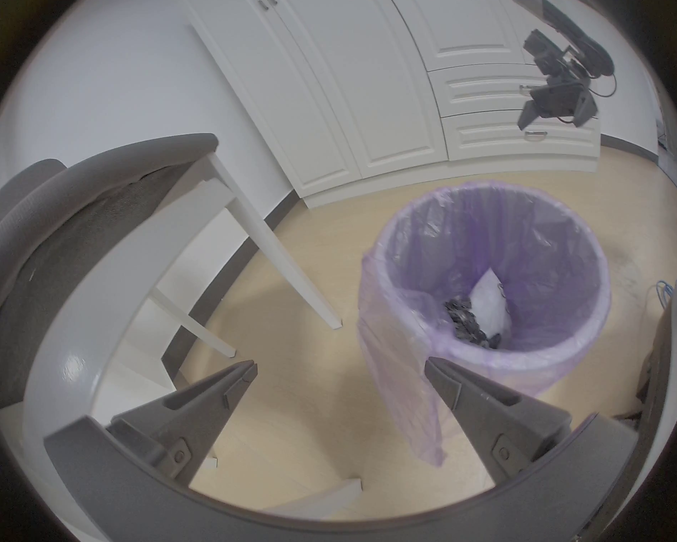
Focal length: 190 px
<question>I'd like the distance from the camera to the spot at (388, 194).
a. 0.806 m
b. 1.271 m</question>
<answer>a.</answer>
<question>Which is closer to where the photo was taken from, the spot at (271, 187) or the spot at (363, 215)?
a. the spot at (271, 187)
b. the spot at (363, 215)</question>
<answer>b.</answer>
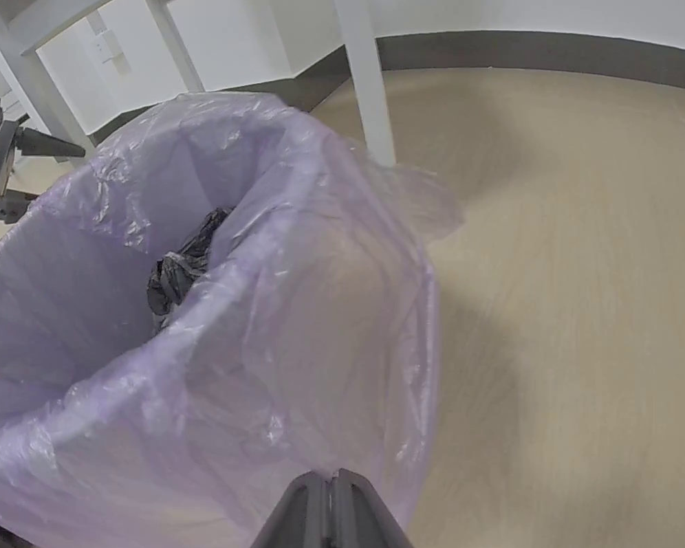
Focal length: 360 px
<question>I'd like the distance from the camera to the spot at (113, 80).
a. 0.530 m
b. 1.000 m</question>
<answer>b.</answer>
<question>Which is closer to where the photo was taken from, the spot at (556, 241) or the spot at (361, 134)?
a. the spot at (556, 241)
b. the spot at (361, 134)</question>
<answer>a.</answer>
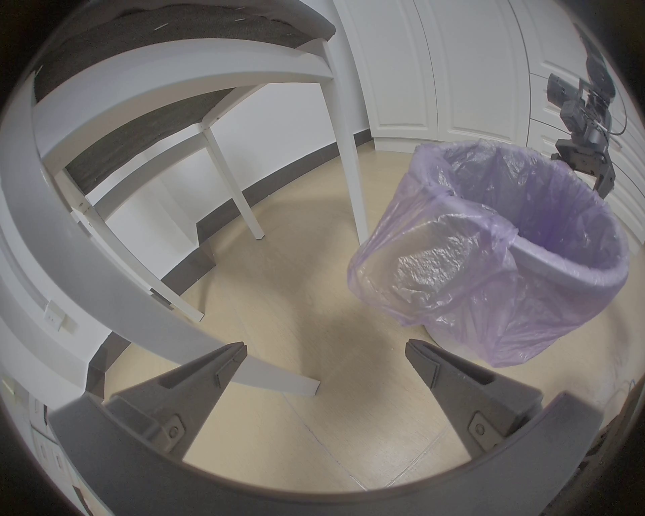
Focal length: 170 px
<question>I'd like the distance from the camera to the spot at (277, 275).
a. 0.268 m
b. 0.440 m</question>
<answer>b.</answer>
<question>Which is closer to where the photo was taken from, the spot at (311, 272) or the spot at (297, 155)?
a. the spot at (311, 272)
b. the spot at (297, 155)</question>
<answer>a.</answer>
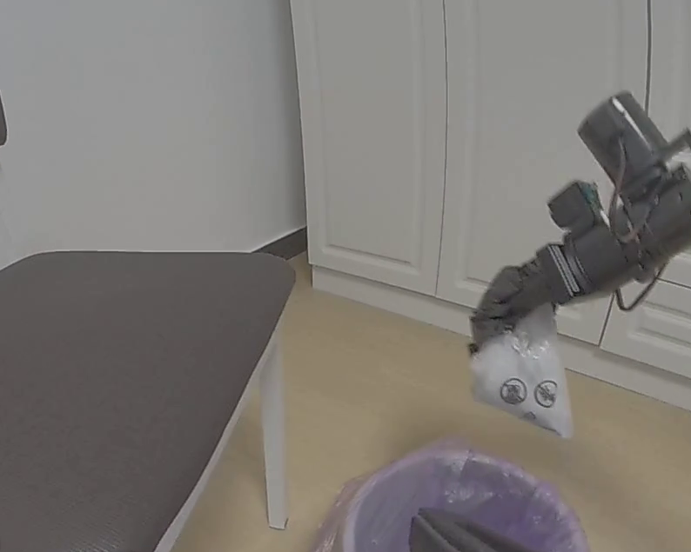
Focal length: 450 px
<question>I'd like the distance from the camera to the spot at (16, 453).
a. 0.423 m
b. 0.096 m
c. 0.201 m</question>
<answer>c.</answer>
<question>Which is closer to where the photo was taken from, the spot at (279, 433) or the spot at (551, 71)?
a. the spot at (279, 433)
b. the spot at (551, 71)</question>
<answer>a.</answer>
